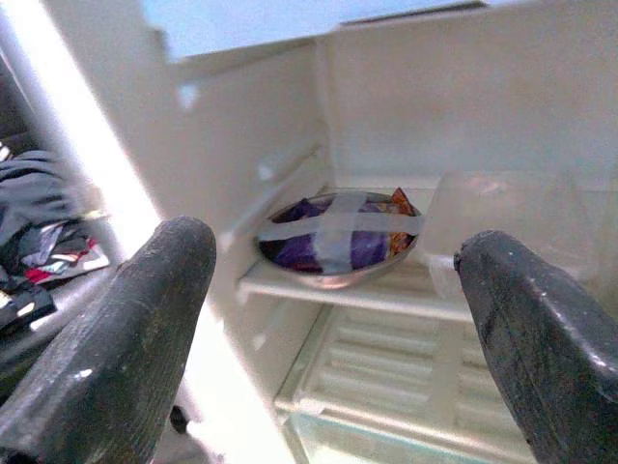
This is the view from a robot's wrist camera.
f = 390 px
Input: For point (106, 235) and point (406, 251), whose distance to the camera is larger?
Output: Checking point (106, 235) against point (406, 251), the farther from the camera turns out to be point (406, 251).
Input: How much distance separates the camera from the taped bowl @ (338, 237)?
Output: As far as I can tell, the taped bowl @ (338, 237) is 13.5in from the camera.
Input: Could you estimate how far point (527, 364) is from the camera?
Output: Point (527, 364) sits 2.8in from the camera.
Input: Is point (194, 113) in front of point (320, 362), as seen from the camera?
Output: yes
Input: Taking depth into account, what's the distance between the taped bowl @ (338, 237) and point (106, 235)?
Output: A straight line from the taped bowl @ (338, 237) to point (106, 235) would be 7.2in long.
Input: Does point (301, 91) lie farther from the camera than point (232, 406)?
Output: yes
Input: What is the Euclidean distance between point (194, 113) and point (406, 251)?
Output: The Euclidean distance from point (194, 113) to point (406, 251) measures 7.8in.
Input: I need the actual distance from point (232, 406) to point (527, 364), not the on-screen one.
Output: Going straight from point (232, 406) to point (527, 364) covers 14.1in.
